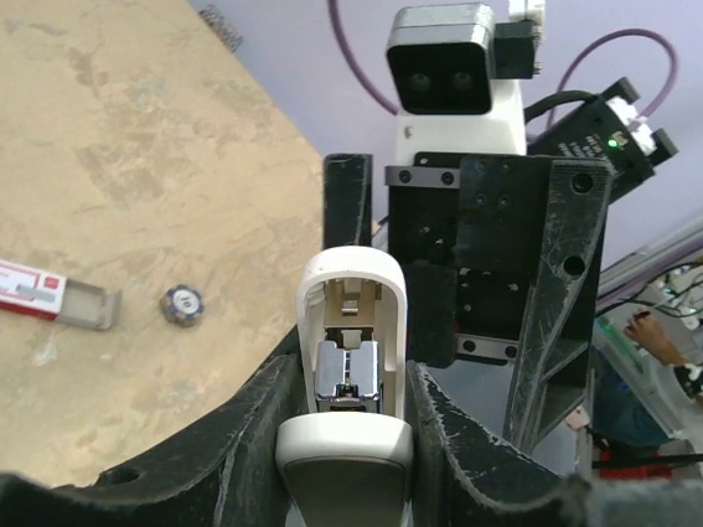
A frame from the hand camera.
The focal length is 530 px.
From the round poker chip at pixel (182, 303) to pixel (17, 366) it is 0.153 meters.
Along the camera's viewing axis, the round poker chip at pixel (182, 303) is 0.539 meters out.
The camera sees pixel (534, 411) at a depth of 0.178 meters.
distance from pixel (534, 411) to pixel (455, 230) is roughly 0.087 meters
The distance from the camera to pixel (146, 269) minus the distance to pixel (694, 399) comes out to -0.741 meters.
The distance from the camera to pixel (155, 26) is 0.777 meters.
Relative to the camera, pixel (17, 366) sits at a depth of 0.424 meters.
